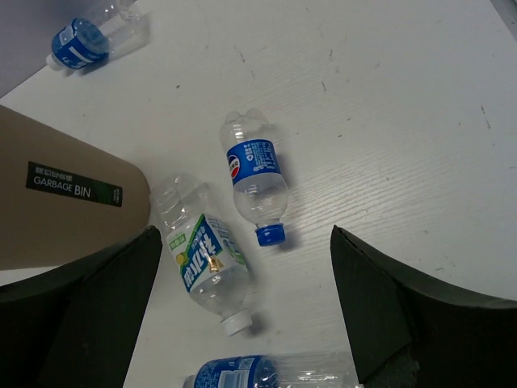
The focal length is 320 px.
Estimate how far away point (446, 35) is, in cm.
34.2
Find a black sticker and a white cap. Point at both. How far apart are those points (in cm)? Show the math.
Black sticker: pixel (44, 178), depth ≈ 31.6 cm
White cap: pixel (237, 322), depth ≈ 32.9 cm
Difference in the image plane ≈ 24.6 cm
Depth difference = 32.9 - 31.6 = 1.3 cm
Straight-line distance = sqrt(difference in the image plane^2 + depth difference^2) = sqrt(24.6^2 + 1.3^2) = 24.6 cm
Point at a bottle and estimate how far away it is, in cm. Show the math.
Pixel: (261, 194)
Edges: (242, 114), (271, 244)
Size in pixels = sqrt((271 - 242)^2 + (244 - 114)^2) = 133 px
Real size ≈ 14.9 cm
Depth = focal length * real size / size in pixels = 320 * 14.9 / 133 = 35.8 cm
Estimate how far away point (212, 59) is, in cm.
46.9
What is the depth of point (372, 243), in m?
0.334
